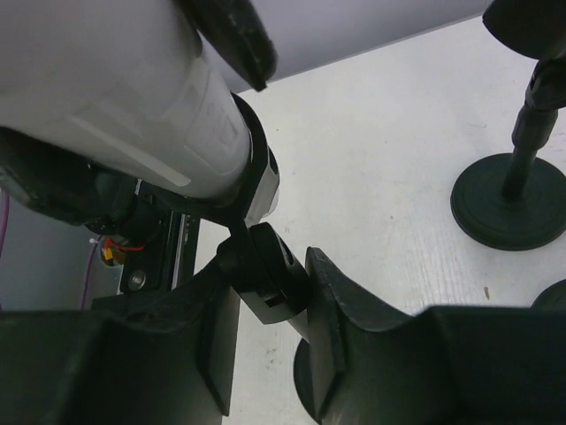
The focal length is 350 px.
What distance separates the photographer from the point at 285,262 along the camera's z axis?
11.0 cm

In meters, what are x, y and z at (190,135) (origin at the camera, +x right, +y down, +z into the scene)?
(-0.020, -0.017, 0.076)

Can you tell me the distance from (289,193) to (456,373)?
45.2cm

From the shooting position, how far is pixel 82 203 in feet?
0.205

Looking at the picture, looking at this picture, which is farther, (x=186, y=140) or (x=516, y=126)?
(x=516, y=126)

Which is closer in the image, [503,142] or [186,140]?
[186,140]

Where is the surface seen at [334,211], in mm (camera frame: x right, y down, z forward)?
(68, 0, 441)

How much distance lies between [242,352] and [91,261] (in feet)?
1.942

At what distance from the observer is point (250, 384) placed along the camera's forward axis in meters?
0.084

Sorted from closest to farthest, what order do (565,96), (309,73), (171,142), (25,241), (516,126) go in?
1. (171,142)
2. (565,96)
3. (516,126)
4. (309,73)
5. (25,241)

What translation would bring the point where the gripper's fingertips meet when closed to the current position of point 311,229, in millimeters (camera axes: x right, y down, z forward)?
(42, 5, 292)

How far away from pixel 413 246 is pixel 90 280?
19.09 inches

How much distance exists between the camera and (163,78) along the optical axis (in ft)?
0.201

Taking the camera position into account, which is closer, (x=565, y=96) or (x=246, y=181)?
(x=246, y=181)

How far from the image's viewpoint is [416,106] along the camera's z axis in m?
0.466

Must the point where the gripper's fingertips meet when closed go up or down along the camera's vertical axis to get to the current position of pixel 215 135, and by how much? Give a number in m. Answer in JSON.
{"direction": "up", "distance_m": 0.038}

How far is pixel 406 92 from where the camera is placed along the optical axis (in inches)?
19.03

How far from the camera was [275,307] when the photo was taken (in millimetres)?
110

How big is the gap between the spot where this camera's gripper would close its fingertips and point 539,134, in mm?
237

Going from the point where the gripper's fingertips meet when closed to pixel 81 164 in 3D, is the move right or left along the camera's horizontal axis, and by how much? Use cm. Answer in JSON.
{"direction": "left", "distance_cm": 3.7}

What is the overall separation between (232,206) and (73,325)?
0.267 ft

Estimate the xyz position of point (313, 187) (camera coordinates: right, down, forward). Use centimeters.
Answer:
(4.4, -3.2, 47.0)

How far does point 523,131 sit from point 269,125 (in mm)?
368

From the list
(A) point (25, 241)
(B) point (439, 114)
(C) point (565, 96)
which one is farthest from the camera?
(A) point (25, 241)

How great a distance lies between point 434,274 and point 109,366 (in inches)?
14.84

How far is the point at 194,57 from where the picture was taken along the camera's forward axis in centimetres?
6.8

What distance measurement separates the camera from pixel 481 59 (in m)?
0.459
